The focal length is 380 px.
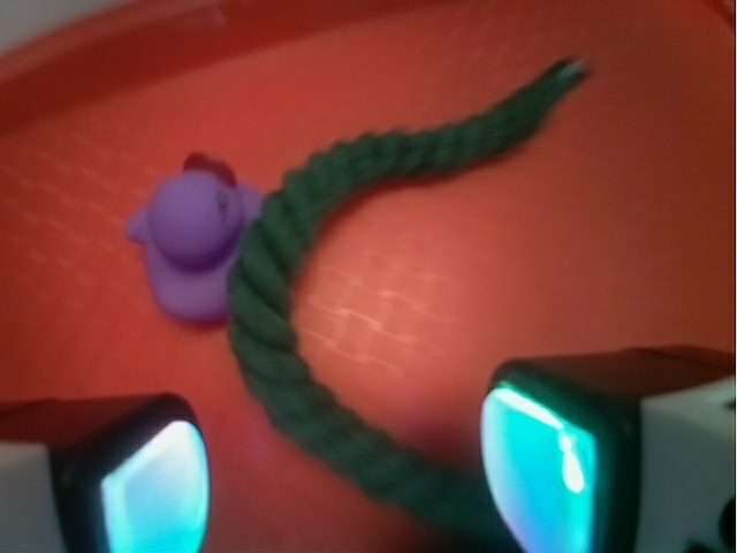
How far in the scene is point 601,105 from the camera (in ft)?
0.393

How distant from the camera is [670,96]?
124mm

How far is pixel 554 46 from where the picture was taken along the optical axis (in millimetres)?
123

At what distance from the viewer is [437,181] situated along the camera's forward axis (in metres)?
0.109

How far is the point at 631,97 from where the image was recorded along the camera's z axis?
122mm

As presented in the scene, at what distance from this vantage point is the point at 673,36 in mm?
131

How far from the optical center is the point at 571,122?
0.117 meters

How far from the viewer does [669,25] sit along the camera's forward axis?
0.433 feet

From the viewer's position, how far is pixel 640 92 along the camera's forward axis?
123 mm

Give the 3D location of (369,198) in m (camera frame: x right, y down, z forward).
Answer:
(0.005, -0.023, 0.107)
